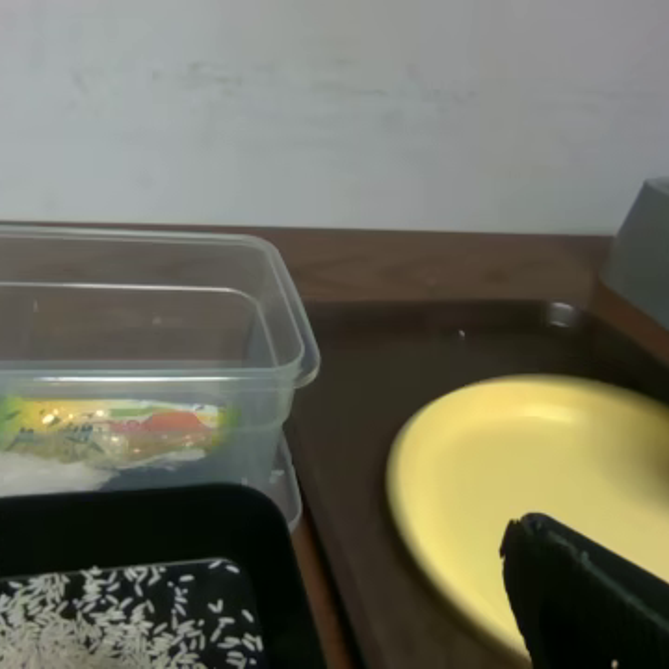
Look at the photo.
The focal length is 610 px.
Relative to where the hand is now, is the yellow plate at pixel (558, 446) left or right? Confirmed: right.
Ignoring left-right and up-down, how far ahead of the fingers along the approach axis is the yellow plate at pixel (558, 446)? 22.5 centimetres forward.
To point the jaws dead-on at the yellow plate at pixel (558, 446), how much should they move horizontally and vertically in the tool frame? It's 18.8 centimetres right and 14.7 centimetres down in the gripper's frame.
